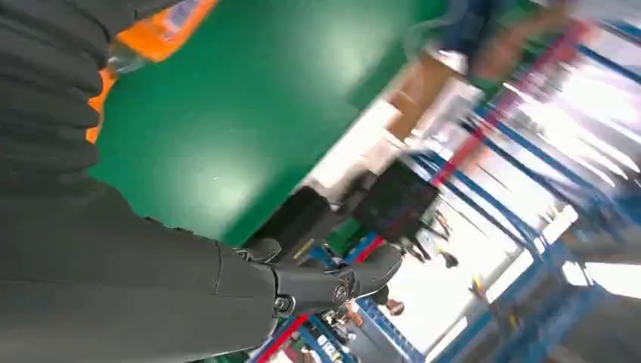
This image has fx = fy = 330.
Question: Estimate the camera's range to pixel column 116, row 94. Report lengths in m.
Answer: 0.307

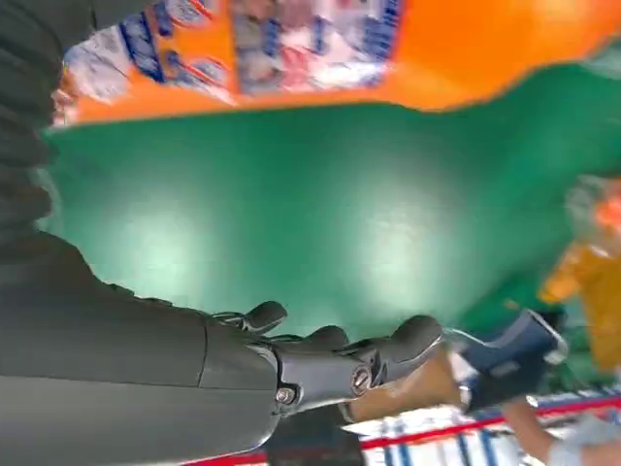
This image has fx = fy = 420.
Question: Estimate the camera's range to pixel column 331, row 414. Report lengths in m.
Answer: 1.695

